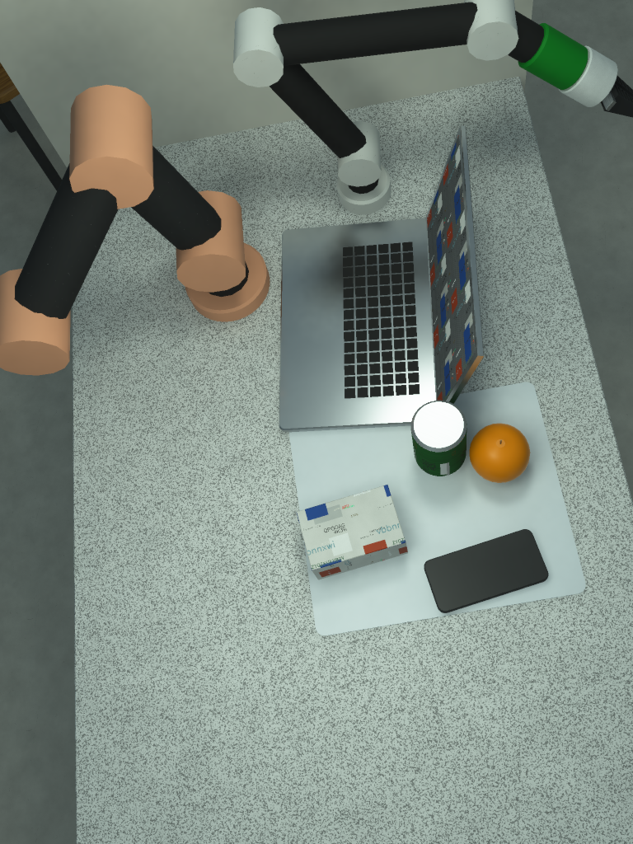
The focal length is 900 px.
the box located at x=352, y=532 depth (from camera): 3.9 feet
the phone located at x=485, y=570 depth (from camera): 4.0 feet
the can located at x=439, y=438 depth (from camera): 3.9 feet
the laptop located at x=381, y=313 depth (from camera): 4.5 feet
